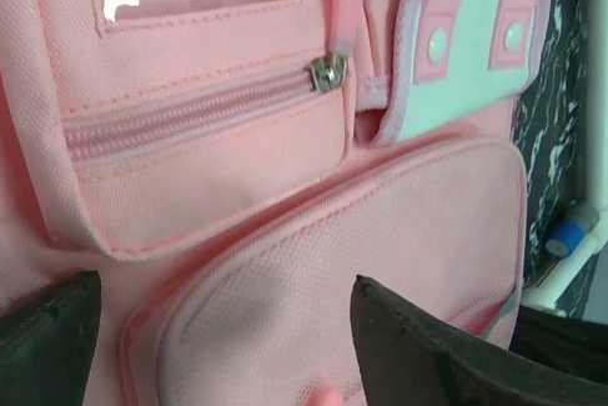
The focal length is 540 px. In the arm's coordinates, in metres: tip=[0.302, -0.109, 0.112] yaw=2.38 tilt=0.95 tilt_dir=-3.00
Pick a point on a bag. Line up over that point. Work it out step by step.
Bag: at (182, 104)
Spot straight below the gripper: (218, 285)
Offset right in the image ≈ -0.011 m
Offset up in the image ≈ 0.049 m
Image right, in the arm's axes = (cos(yaw), sin(yaw)) = (cos(2.38), sin(2.38)) = (-0.724, 0.690)
Image up, in the arm's axes = (-sin(yaw), cos(yaw)) = (-0.690, -0.724)
Move = offset right × image right + offset up × image up = -0.011 × (-0.724, 0.690) + 0.049 × (-0.690, -0.724) = (-0.026, -0.043) m
Goal = tip + move = (0.302, -0.109) + (-0.026, -0.043) = (0.276, -0.152) m
Distance to move = √((-0.026)² + (-0.043)²) = 0.050 m
Lined up already (within 0.02 m)? 0.050 ≥ 0.02, so no
